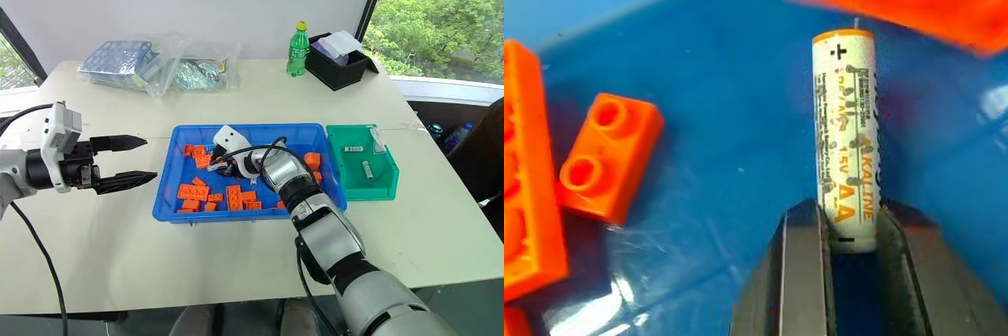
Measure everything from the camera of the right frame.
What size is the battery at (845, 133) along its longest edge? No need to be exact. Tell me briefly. Somewhere around 52 millimeters.
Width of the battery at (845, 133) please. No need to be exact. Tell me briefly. It measures about 14 millimeters.
